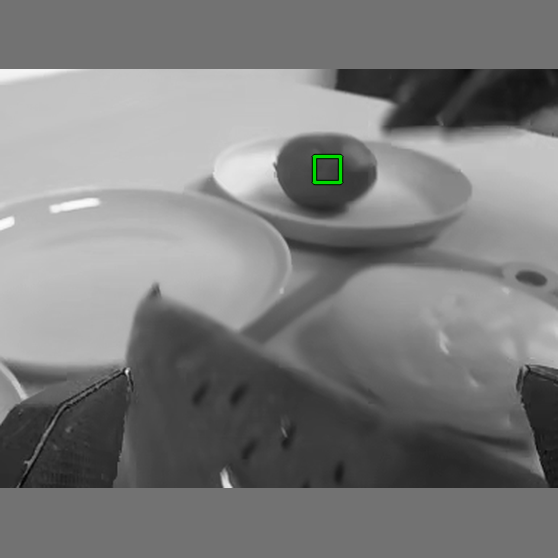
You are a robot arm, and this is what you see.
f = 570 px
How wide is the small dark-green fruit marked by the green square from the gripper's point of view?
approximately 7.0 cm

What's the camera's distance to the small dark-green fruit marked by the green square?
approximately 38.2 cm

